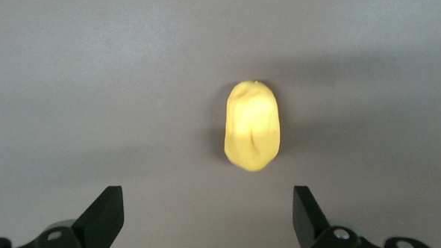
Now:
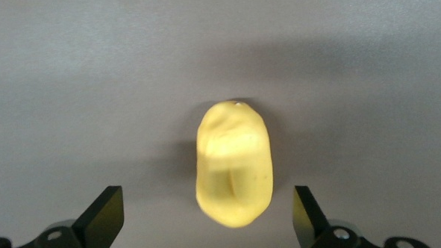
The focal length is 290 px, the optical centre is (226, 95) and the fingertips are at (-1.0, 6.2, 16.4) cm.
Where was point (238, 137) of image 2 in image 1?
[256, 103]
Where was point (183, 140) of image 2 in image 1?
[214, 112]
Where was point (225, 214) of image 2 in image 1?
[246, 158]
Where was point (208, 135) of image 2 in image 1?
[235, 102]
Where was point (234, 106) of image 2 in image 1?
[253, 83]
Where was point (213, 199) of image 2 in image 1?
[237, 148]
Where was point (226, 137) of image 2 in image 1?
[248, 104]
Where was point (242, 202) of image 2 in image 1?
[258, 149]
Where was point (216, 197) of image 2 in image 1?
[240, 147]
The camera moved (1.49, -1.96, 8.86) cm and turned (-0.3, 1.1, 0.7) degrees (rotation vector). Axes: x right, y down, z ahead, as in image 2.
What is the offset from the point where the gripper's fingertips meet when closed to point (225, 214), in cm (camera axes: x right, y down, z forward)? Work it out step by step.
Same point in image 1: (246, 158)
Lens distortion: small
With the camera's turn undone = (246, 158) rotated by (0.3, -1.1, -0.7) degrees = (241, 156)
Parallax in y = 156 - 214 = -58 px
Pixels from centre = 156 - 95 = 61 px
Depth = (focal length * move down - pixels from centre * move ahead) / parallax = (290 * (-1.96) - 61 * 8.86) / (-58) = (-568.4 - 540.46) / (-58) = -1108.86 / (-58) = 19.1 cm
Right of the camera = (x - centre x) * depth / focal length = (225 - 226) * 19.1 / 290 = -0.1 cm
Down from the camera = (y - centre y) * depth / focal length = (214 - 95) * 19.1 / 290 = 7.8 cm
Offset = (right, down, depth) - fingertips = (-0.1, 7.8, 19.1) - (-1.0, 6.2, 16.4) = (0.9, 1.6, 2.7) cm
Between the fingers? no
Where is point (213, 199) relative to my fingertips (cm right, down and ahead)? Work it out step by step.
Same point in image 1: (237, 148)
Lens distortion: small
With the camera's turn undone = (237, 148) rotated by (0.3, -1.1, -0.7) degrees = (232, 146)
Parallax in y = 146 - 199 = -53 px
Pixels from centre = 146 - 95 = 51 px
Depth = (focal length * move down - pixels from centre * move ahead) / parallax = (290 * (-1.96) - 51 * 8.86) / (-53) = (-568.4 - 451.86) / (-53) = -1020.26 / (-53) = 19.3 cm
Right of the camera = (x - centre x) * depth / focal length = (213 - 226) * 19.3 / 290 = -0.9 cm
Down from the camera = (y - centre y) * depth / focal length = (199 - 95) * 19.3 / 290 = 6.9 cm
Offset = (right, down, depth) - fingertips = (-0.9, 6.9, 19.3) - (-1.0, 6.2, 16.4) = (0.1, 0.7, 2.9) cm
Between the fingers? no
